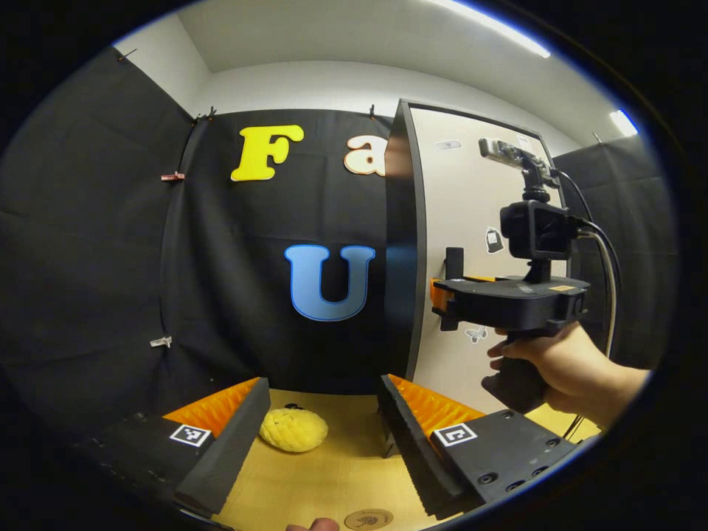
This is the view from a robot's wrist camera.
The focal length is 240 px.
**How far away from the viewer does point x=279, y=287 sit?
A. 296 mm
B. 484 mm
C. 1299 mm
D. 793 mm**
D. 793 mm

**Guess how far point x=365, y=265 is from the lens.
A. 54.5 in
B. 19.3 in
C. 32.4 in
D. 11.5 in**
C. 32.4 in

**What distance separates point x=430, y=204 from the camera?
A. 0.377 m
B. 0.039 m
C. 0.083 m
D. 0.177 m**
A. 0.377 m

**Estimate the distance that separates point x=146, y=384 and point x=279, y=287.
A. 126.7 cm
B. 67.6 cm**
B. 67.6 cm

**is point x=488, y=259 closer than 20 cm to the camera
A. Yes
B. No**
B. No

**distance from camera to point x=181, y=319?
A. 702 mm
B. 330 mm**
A. 702 mm

